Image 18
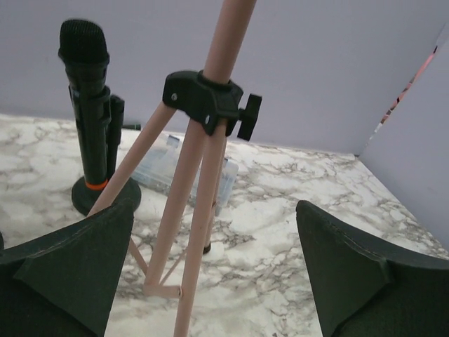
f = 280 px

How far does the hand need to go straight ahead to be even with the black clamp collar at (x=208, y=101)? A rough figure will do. 3 inches
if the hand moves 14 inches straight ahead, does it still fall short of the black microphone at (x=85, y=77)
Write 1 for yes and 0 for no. 0
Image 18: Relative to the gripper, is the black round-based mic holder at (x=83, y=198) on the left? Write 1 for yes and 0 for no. 1
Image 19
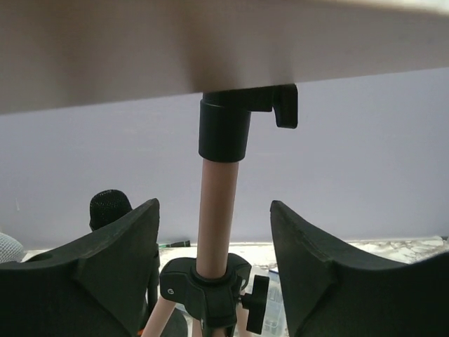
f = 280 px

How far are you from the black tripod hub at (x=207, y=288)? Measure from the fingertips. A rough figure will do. 2 inches
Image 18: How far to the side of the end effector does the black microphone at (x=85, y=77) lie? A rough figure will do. Left: 6 inches
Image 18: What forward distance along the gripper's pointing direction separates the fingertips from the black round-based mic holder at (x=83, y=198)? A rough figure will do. 7 inches
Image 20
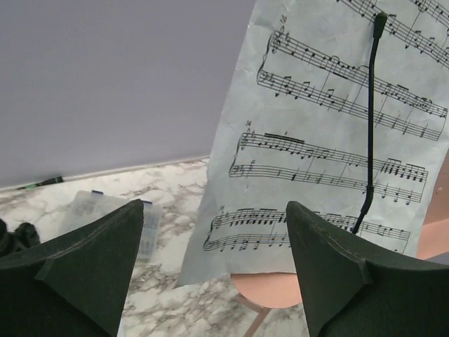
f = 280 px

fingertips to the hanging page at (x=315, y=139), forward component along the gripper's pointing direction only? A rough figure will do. 2 inches
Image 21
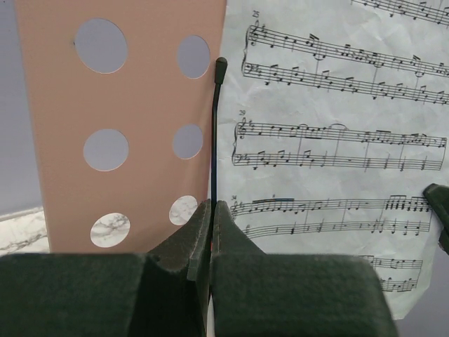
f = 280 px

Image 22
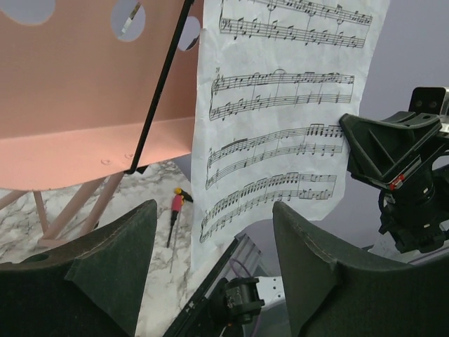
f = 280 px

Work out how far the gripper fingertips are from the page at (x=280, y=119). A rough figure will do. 5 inches
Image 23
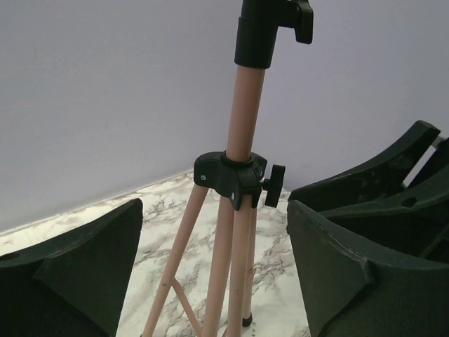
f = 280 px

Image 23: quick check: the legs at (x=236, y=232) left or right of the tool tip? Right
